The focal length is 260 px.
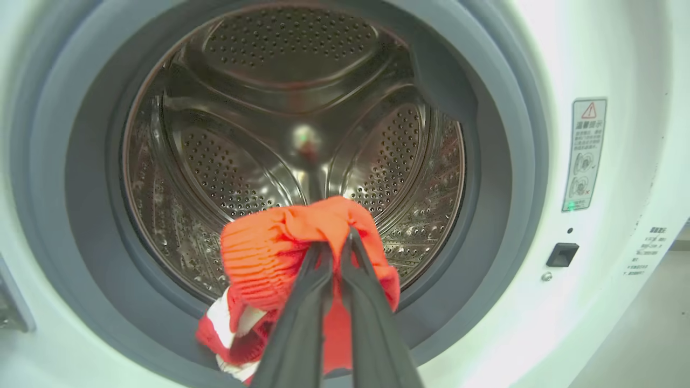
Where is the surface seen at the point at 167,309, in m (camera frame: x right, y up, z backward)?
(-0.177, -0.104, -0.257)

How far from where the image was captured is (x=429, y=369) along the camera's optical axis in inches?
10.23

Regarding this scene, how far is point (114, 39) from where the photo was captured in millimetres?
137

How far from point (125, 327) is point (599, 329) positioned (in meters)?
0.410

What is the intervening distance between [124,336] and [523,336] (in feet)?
1.163

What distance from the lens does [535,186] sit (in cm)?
19.3

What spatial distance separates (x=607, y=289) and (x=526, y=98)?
0.171 m

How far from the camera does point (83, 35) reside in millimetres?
133

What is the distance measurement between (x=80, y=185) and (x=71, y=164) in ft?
0.067

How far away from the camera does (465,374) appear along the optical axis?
25.9 cm

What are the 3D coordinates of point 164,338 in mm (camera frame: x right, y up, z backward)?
(-164, -122, -232)

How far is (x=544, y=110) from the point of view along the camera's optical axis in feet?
0.547

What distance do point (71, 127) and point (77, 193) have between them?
53mm

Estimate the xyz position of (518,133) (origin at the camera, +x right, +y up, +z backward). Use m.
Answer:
(0.120, 0.049, -0.180)

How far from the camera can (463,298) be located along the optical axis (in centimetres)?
23.9

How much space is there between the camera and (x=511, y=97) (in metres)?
0.170

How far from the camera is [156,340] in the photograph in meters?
0.225

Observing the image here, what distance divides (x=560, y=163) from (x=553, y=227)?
0.168 feet

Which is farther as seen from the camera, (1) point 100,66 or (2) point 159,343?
(2) point 159,343

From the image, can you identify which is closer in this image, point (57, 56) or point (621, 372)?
point (57, 56)

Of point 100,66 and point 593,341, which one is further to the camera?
point 593,341
